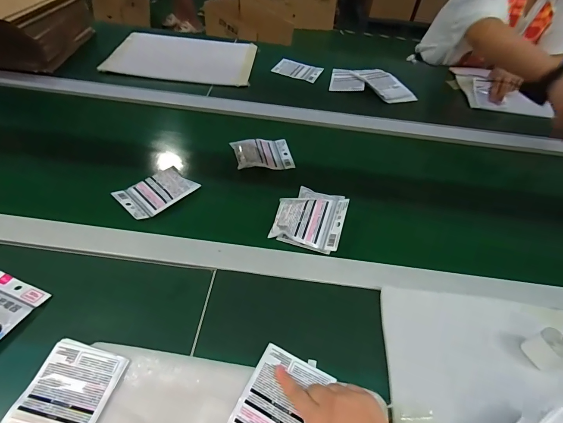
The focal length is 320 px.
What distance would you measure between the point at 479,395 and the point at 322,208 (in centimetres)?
34.5

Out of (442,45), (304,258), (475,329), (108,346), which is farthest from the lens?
(442,45)

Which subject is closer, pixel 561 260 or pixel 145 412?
pixel 145 412

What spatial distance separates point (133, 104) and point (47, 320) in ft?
1.670

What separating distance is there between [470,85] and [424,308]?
761 mm

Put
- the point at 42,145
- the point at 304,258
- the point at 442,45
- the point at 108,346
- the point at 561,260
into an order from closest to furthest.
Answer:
the point at 108,346, the point at 304,258, the point at 42,145, the point at 561,260, the point at 442,45

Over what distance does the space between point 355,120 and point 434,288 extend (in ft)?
1.623

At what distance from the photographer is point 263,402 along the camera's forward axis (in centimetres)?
39.6

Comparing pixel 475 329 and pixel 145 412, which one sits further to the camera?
pixel 475 329

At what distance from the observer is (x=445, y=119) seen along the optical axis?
3.899ft

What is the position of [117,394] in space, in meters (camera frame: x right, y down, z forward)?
(-0.196, 0.218, 0.388)

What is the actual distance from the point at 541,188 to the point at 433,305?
0.669 m

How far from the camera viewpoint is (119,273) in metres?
0.664

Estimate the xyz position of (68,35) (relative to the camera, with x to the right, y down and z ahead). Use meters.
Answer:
(-0.578, -0.478, 0.881)

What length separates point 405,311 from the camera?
0.495 m

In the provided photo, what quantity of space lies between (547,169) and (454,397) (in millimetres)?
771

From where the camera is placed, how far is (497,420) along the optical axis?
1.307 ft

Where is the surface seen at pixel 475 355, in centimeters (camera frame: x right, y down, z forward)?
(27.3, 20.3, 45.8)

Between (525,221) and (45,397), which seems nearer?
(45,397)

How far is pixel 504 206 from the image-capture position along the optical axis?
38.25 inches

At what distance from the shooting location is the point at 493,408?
41.0 cm

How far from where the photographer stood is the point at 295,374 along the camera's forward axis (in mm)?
422

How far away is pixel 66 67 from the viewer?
2.981ft
